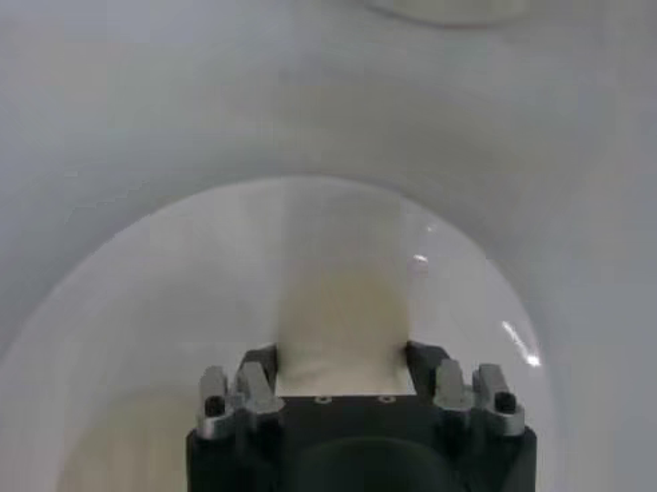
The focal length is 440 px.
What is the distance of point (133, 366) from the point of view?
22.0 cm

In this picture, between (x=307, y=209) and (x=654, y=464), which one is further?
(x=654, y=464)

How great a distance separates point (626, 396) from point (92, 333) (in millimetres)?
354

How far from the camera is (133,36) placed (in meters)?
0.234

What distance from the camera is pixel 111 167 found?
9.06 inches

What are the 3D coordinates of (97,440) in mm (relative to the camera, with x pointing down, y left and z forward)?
(98, 117, 217)

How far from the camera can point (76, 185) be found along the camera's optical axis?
226 millimetres

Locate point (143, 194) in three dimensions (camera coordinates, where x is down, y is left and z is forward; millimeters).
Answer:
(-27, 99, 234)

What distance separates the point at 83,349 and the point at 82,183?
85mm

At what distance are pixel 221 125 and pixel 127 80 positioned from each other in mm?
53

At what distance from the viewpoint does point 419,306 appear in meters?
0.259

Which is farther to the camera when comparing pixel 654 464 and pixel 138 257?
pixel 654 464

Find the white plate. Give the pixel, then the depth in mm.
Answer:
[135,308], 215 mm

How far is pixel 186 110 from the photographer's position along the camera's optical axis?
0.240 m

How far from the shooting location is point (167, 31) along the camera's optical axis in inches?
9.38

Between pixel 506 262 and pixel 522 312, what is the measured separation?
0.042 metres

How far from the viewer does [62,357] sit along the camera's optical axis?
20.4 centimetres

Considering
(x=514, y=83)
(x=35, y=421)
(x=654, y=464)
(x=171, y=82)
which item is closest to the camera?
(x=35, y=421)

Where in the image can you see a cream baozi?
(341, 310)
